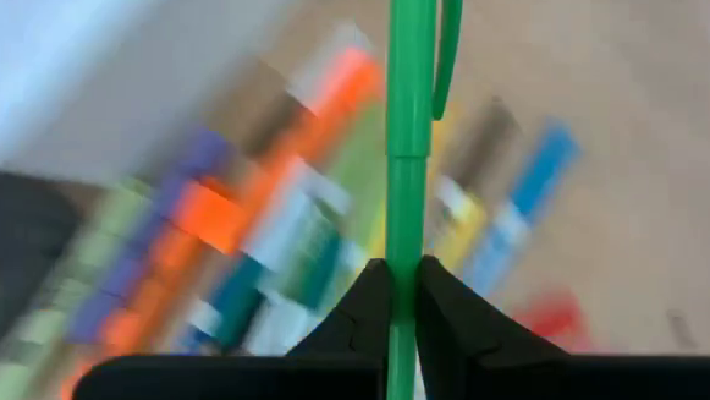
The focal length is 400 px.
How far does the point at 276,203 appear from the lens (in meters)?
0.211

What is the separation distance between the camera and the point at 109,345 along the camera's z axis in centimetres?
19.9

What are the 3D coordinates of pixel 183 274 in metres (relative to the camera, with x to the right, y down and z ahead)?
(-0.089, 0.039, 0.206)

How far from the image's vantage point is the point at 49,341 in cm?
20.1

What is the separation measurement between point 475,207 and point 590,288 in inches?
2.54

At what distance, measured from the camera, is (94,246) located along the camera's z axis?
0.697 ft

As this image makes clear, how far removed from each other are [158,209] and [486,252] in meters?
0.171

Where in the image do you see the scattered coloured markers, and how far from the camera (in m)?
[210, 242], 0.207 m

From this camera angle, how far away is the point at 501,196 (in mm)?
198

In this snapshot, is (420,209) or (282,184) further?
(282,184)

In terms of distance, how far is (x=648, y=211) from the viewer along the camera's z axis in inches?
7.41

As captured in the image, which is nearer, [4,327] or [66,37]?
[66,37]

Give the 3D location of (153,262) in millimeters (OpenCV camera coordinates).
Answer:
(-105, 32, 204)

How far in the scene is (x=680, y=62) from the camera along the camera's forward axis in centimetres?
20.3

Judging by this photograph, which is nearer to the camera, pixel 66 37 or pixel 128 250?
pixel 66 37

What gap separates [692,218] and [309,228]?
18.5cm

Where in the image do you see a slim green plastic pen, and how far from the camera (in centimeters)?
[411,131], 9.0 centimeters

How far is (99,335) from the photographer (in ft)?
0.656

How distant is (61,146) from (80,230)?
80 millimetres
